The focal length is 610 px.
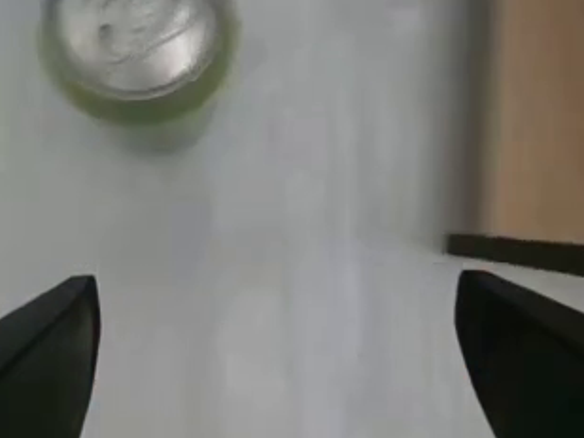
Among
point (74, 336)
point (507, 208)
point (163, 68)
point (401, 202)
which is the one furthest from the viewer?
point (401, 202)

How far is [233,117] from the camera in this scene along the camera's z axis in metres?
0.316

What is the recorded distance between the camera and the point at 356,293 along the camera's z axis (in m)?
0.327

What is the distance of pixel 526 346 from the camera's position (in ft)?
0.306

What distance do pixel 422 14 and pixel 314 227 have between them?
128mm

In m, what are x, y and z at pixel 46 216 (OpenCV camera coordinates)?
(-0.125, -0.001, 0.298)

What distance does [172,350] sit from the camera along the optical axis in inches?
12.19

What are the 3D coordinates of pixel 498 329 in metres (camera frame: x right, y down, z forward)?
(0.032, 0.017, 0.100)

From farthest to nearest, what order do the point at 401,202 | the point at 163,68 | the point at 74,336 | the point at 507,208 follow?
the point at 401,202 → the point at 507,208 → the point at 163,68 → the point at 74,336

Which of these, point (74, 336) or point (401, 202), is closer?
point (74, 336)

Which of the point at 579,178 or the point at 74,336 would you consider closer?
the point at 74,336

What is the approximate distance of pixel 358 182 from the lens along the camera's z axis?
328 millimetres

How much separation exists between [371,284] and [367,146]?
7.2 cm

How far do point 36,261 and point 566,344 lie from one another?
268 mm

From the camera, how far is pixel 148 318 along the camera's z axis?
0.307 m

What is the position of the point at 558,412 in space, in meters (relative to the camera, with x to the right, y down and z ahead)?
(0.035, 0.026, 0.087)

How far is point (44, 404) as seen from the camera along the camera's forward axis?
0.075m

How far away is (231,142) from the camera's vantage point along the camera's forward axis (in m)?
0.316

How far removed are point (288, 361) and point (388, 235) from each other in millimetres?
84

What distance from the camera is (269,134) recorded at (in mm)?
319

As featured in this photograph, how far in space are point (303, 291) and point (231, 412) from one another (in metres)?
0.072

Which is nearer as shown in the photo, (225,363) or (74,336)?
(74,336)

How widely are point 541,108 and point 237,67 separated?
0.147 metres
